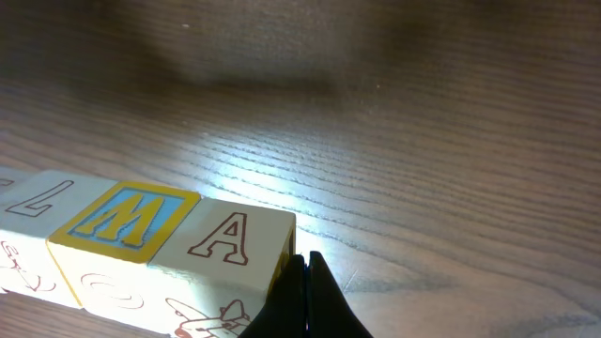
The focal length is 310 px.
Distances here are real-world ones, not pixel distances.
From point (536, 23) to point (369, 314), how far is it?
0.597 ft

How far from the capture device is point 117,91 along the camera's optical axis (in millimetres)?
176

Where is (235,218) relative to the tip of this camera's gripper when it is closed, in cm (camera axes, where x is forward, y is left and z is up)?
(0.3, 2.0, 1.9)

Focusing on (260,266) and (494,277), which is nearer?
(260,266)

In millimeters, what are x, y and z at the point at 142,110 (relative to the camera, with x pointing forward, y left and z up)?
(177, 91, 34)

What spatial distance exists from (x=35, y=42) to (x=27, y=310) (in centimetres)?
19.8

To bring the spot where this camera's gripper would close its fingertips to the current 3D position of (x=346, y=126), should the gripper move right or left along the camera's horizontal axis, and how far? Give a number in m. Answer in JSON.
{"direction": "right", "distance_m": 0.027}

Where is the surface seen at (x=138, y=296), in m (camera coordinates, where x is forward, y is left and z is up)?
(0.091, 0.048, -0.039)

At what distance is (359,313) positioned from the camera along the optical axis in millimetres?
195

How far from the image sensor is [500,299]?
180mm

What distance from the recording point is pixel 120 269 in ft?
0.285

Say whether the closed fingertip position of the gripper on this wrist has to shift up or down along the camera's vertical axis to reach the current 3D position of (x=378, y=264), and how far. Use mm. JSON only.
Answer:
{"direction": "down", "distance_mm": 24}

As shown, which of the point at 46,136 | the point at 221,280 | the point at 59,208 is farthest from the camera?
the point at 46,136

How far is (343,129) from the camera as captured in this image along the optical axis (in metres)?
0.165

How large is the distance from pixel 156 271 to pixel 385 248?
135 mm

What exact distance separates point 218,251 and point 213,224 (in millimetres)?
11

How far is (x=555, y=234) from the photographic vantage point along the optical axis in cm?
16.6

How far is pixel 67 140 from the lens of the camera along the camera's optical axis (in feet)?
0.621

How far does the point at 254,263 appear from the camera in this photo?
83 millimetres

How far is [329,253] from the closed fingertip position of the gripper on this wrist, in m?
0.095

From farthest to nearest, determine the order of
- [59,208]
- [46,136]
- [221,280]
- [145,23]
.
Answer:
[46,136], [145,23], [59,208], [221,280]

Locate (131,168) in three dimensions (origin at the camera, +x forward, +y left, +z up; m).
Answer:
(0.188, 0.103, 0.000)

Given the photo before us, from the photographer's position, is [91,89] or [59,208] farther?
[91,89]

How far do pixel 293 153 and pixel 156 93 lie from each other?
0.281 ft

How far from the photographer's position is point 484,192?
6.47 inches

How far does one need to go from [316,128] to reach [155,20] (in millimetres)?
105

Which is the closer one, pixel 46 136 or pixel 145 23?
pixel 145 23
